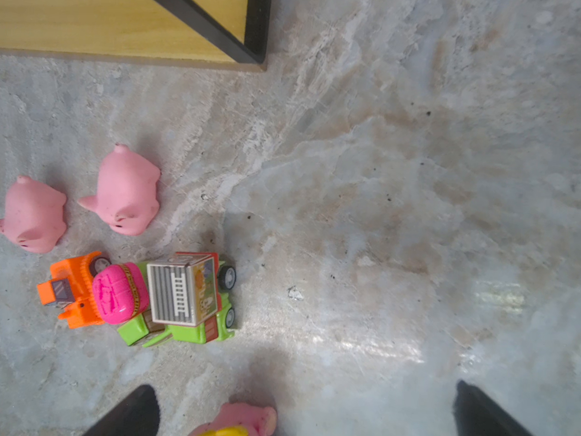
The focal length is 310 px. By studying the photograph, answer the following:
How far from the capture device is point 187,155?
189 millimetres

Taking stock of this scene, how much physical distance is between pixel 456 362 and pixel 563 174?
93mm

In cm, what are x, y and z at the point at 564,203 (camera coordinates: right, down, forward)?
(11.7, -0.6, 12.6)

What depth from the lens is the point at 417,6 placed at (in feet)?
0.46

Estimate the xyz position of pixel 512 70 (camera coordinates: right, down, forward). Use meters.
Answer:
(0.095, -0.059, 0.129)

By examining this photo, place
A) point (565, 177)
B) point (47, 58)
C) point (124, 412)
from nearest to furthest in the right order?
point (124, 412) < point (565, 177) < point (47, 58)

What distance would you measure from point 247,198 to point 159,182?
2.36 inches

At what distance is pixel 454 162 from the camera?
0.457 ft

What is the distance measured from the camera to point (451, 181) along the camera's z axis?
0.14m

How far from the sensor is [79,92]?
0.698 ft

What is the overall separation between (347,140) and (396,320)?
89 mm

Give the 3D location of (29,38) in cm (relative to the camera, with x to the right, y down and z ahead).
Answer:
(-16.4, -10.6, 20.9)

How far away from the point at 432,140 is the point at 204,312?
0.445 feet

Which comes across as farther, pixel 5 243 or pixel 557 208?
pixel 5 243

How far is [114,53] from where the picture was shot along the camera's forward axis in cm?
18.7

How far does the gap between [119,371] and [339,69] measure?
233 millimetres

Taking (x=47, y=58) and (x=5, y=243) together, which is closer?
(x=47, y=58)

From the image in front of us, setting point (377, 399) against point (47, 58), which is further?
point (47, 58)

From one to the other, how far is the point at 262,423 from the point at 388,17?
206mm

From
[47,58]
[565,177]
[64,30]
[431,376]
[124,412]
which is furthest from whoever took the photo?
[47,58]

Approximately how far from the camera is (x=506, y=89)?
0.13 metres

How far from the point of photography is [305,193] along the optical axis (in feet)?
0.54

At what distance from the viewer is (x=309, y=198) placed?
165 mm
